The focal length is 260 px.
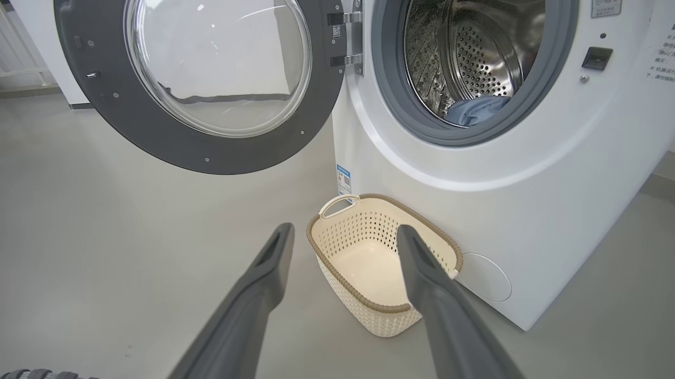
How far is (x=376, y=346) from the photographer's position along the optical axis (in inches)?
17.73

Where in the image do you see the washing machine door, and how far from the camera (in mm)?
(104, 99), 372 mm

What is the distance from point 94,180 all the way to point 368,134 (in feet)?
3.56

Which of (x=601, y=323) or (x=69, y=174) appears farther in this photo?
(x=69, y=174)

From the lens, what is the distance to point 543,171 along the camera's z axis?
0.32 metres

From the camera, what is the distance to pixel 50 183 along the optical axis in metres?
0.96

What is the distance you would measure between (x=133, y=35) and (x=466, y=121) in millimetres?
548

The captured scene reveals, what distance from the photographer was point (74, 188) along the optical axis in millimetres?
922

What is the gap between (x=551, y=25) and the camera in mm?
268

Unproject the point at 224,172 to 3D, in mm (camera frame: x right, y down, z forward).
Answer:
(-226, -35, 518)

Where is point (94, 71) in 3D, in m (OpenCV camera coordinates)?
(-0.346, -0.169, 0.351)

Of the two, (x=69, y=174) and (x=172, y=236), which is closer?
(x=172, y=236)

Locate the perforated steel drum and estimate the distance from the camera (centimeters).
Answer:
(474, 58), 62.8 centimeters

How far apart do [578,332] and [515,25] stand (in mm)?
629

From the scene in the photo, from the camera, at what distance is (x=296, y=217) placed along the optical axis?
74.4cm

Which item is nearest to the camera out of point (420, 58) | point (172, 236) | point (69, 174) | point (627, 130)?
point (627, 130)

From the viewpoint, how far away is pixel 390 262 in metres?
0.60

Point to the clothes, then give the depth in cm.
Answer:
(477, 109), 47.5 cm

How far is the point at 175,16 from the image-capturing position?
0.34 metres

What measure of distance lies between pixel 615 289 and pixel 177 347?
87.1 cm
